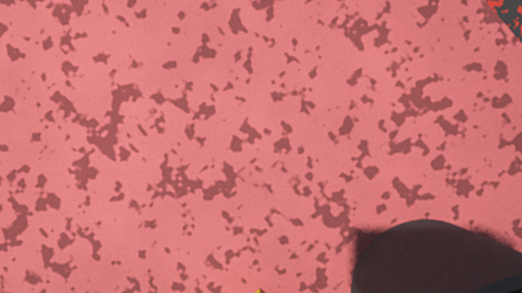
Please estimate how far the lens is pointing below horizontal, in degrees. Around 87°
